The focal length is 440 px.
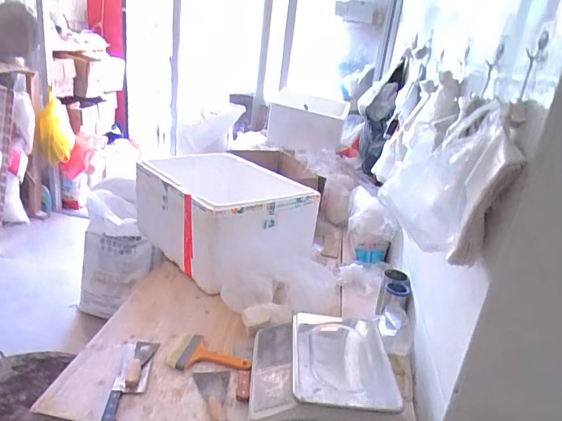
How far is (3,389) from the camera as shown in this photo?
1296 millimetres

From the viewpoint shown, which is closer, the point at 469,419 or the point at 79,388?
the point at 469,419

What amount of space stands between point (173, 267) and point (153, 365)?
489 mm

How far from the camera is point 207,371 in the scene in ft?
3.423

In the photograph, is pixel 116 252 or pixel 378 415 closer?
pixel 378 415

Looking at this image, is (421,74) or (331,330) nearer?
(331,330)

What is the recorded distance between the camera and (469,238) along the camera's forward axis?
27.78 inches

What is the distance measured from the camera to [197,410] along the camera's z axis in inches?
36.56

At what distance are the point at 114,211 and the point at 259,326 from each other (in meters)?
1.340

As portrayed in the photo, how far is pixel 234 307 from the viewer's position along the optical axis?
4.215ft

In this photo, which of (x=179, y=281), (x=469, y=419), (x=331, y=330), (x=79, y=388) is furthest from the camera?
(x=179, y=281)

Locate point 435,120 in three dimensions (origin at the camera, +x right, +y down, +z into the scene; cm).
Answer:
(37.0, -21.7, 106.7)

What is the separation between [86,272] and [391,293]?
1.742m

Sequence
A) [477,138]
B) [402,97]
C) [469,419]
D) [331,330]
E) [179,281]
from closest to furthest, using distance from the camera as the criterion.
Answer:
[477,138]
[469,419]
[331,330]
[179,281]
[402,97]

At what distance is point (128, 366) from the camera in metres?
1.025

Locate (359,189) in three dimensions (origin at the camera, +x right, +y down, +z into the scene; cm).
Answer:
(33.6, -9.2, 190.1)

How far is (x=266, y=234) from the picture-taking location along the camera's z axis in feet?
4.502

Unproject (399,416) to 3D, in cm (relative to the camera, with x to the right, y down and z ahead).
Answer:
(23.2, 40.5, 86.7)

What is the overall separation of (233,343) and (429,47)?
126.9 centimetres

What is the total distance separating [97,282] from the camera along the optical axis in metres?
2.303

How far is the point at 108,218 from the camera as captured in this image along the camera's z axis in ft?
7.299

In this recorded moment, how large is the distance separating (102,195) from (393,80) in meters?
1.575

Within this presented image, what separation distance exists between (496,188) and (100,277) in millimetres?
2083
